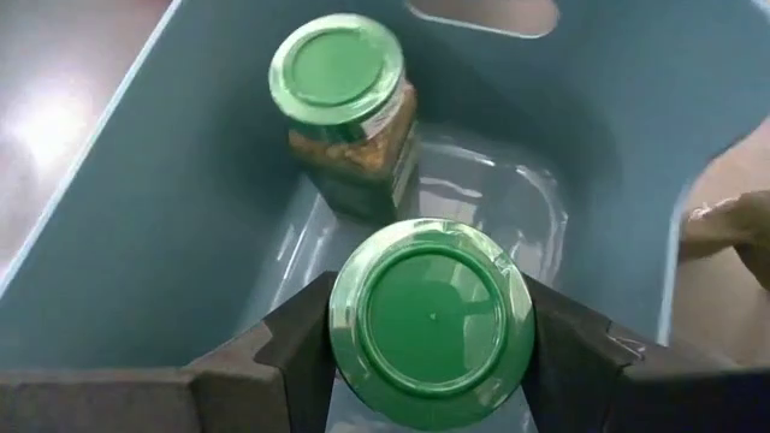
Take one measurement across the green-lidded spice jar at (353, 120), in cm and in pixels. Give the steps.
Actual size ≈ 5.3 cm
Edge pixels: (289, 142), (415, 99)
Size in pixels = sqrt((415 - 289)^2 + (142 - 99)^2) = 133 px
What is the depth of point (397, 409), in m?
0.08
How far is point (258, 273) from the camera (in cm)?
21.1
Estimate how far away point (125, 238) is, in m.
0.13
